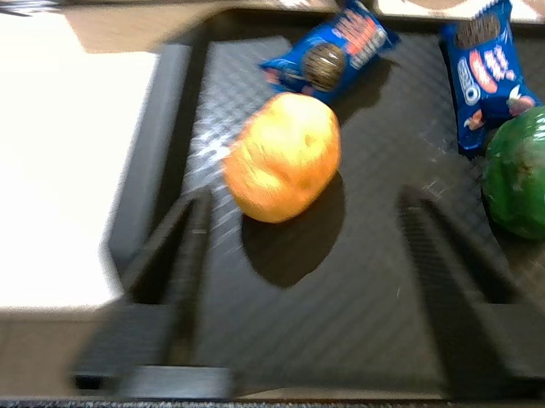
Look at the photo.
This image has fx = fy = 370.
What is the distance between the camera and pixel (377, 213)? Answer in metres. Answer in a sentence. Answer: Pixel (377, 213) appears at a camera distance of 0.254 metres.
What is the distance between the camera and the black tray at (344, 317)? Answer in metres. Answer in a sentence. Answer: The black tray at (344, 317) appears at a camera distance of 0.227 metres.
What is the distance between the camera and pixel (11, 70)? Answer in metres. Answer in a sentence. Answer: Pixel (11, 70) appears at a camera distance of 0.333 metres.
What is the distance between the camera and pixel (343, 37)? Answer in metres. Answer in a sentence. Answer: Pixel (343, 37) appears at a camera distance of 0.271 metres.
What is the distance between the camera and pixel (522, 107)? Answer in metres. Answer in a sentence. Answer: Pixel (522, 107) appears at a camera distance of 0.242 metres.
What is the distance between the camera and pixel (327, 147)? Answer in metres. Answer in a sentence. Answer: Pixel (327, 147) appears at a camera distance of 0.217 metres.
